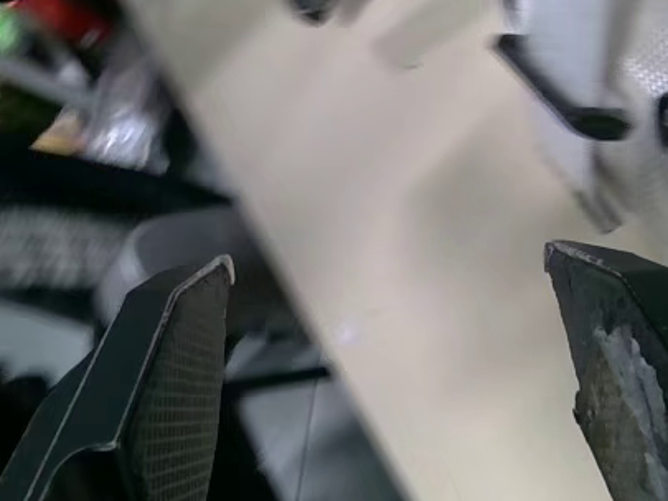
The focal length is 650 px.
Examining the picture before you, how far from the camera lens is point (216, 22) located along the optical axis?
0.857 ft

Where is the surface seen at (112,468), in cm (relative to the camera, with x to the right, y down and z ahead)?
(-2.1, 2.1, 6.3)

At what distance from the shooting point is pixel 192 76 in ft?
0.859

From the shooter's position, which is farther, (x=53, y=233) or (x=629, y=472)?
(x=53, y=233)

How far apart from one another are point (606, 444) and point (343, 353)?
12.1 cm

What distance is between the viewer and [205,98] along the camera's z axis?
256mm

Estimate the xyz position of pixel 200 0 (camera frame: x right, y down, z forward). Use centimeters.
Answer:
(-5.7, -10.6, 26.8)

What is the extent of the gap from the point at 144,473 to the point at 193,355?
0.021 meters

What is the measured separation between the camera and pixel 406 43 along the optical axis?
0.209 meters

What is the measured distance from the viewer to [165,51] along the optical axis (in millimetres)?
273

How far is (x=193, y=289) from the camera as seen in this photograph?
8.9 cm

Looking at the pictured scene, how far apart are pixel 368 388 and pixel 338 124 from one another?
0.087 meters

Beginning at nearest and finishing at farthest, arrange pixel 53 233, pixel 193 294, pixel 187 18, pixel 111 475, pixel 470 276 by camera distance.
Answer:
pixel 111 475 < pixel 193 294 < pixel 470 276 < pixel 187 18 < pixel 53 233

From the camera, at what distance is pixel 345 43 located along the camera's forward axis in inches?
8.78

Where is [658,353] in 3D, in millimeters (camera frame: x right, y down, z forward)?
(34, 11, 68)

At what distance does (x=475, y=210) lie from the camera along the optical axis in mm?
185

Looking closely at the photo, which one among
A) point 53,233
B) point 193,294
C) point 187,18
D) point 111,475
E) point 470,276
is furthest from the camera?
point 53,233

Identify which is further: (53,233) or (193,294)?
(53,233)

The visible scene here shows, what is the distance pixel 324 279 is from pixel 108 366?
140mm

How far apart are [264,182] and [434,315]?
0.082m

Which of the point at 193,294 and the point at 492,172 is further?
the point at 492,172

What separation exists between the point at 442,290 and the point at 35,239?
514mm

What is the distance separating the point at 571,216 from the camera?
167 mm
